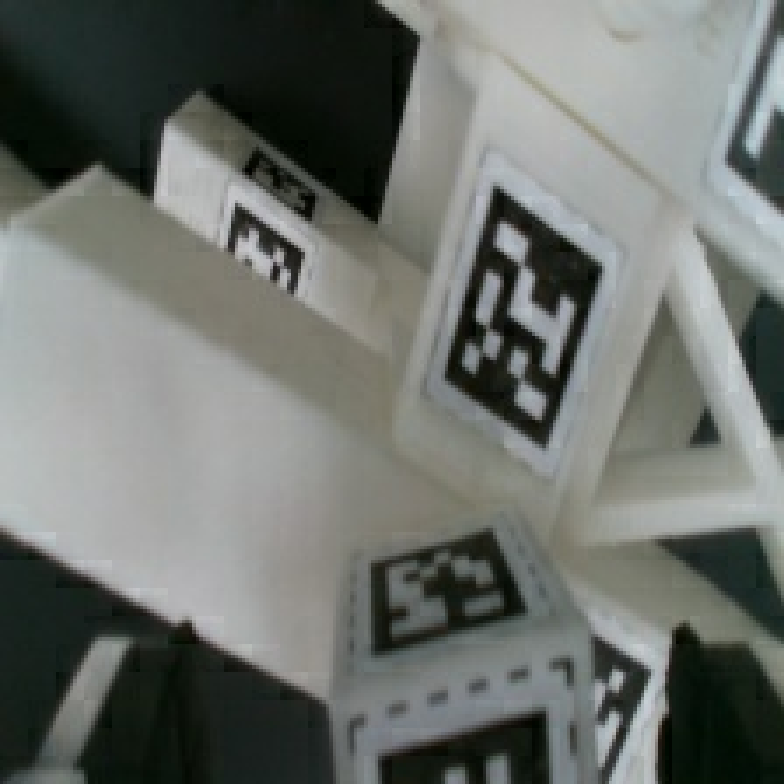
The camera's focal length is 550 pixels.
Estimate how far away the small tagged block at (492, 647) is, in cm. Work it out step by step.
True size ≈ 3.0 cm
Opposite edges: (341, 647), (589, 647)
Size in pixels = 589 - 341 = 248 px
Depth = focal length × true size / size in pixels = 550 × 3.0 / 248 = 6.7 cm
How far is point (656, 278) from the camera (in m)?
0.100
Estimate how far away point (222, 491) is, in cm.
9.1
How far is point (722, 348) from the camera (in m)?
0.104
